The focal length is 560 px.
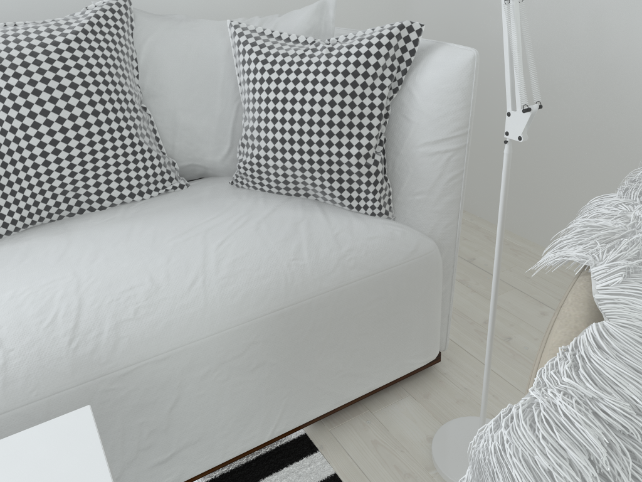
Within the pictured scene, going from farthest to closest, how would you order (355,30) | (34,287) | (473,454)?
(355,30), (34,287), (473,454)

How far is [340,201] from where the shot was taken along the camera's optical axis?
1260mm

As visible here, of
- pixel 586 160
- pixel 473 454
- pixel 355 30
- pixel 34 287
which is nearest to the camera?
pixel 473 454

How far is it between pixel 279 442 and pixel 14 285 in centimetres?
63

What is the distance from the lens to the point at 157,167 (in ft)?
4.31

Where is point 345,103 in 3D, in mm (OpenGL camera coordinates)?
(51, 289, -1169)

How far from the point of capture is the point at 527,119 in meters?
0.80

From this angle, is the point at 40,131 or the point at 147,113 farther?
the point at 147,113

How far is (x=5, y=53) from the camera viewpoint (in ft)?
3.85

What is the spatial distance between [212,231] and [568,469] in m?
0.89

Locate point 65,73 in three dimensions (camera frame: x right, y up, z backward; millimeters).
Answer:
(-552, 361, -1201)

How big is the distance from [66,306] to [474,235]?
4.84ft

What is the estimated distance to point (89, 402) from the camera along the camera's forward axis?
0.91m

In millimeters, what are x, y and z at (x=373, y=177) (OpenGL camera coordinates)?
(114, 137, -1211)

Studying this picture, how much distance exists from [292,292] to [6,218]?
0.63m

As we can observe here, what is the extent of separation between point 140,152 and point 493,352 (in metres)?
1.01

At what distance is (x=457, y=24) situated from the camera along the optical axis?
198 centimetres

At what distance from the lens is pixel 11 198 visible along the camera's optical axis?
116cm

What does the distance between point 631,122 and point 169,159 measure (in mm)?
1243

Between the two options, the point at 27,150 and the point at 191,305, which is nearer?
the point at 191,305

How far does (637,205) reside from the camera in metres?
0.58

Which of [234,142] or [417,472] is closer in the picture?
[417,472]

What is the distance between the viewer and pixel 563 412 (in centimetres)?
39
